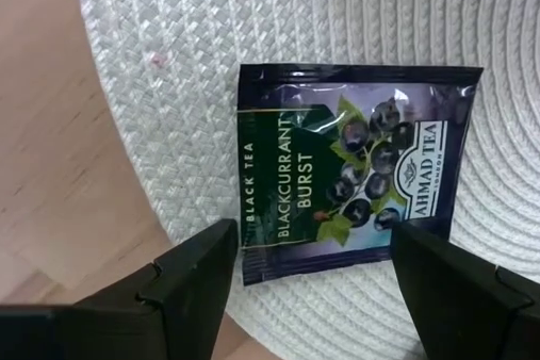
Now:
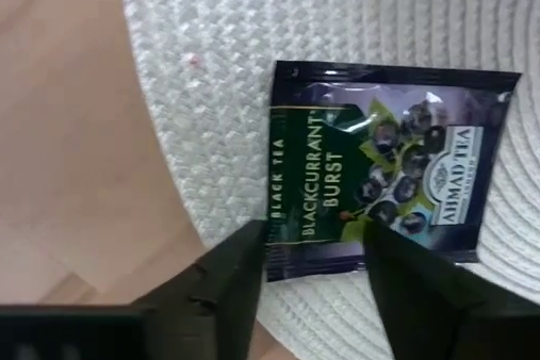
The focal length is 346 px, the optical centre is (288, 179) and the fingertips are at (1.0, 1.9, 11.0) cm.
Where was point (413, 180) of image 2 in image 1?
[384, 176]
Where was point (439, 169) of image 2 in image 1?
[408, 165]
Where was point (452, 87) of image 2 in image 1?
[417, 84]
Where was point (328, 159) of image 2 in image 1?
[300, 160]
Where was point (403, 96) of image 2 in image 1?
[370, 94]
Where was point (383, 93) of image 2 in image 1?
[351, 91]
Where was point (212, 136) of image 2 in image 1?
[178, 136]
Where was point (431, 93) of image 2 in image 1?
[398, 90]
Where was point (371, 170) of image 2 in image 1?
[342, 169]
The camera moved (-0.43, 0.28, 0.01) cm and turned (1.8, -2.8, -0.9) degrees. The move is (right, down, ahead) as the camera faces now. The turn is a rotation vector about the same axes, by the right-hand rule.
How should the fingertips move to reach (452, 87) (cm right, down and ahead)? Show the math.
Same point in image 1: (417, 84)
Lens distortion: small
Corrected for the turn = (417, 84) rotated by (-1.8, 2.8, 0.9) degrees = (437, 96)
Disparity in x = 437 - 452 = -15 px
Pixels from centre = 437 - 288 = 149 px
Depth = (focal length * move right - pixels from centre * move ahead) / disparity = (346 * (-0.43) - 149 * 0.01) / (-15) = (-148.78 - 1.49) / (-15) = -150.27 / (-15) = 10.0 cm
Right of the camera = (x - centre x) * depth / focal length = (452 - 288) * 10.0 / 346 = 4.7 cm
Down from the camera = (y - centre y) * depth / focal length = (87 - 179) * 10.0 / 346 = -2.7 cm
Offset = (right, down, depth) - fingertips = (4.7, -2.7, 10.0) - (1.0, 1.9, 11.0) = (3.7, -4.6, -1.0) cm
Would the fingertips close on that exact spot? no
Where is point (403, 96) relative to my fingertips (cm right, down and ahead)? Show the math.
Same point in image 1: (370, 94)
Lens distortion: small
Corrected for the turn = (370, 94) rotated by (-1.8, 2.8, 0.9) degrees = (389, 106)
Disparity in x = 389 - 403 = -14 px
Pixels from centre = 389 - 288 = 101 px
Depth = (focal length * move right - pixels from centre * move ahead) / disparity = (346 * (-0.43) - 101 * 0.01) / (-14) = (-148.78 - 1.01) / (-14) = -149.79 / (-14) = 10.7 cm
Right of the camera = (x - centre x) * depth / focal length = (403 - 288) * 10.7 / 346 = 3.6 cm
Down from the camera = (y - centre y) * depth / focal length = (96 - 179) * 10.7 / 346 = -2.6 cm
Offset = (right, down, depth) - fingertips = (3.6, -2.6, 10.7) - (1.0, 1.9, 11.0) = (2.6, -4.5, -0.3) cm
Would the fingertips close on that exact spot? no
